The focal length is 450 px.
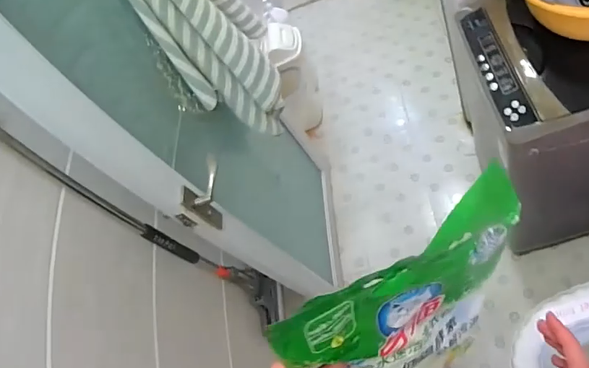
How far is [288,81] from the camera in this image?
6.408 feet

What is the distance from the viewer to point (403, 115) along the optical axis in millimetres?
1982

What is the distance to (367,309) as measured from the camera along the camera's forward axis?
368mm

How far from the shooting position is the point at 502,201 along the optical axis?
1.219ft

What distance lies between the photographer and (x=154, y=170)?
86.5 centimetres

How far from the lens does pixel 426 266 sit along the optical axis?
1.104 feet
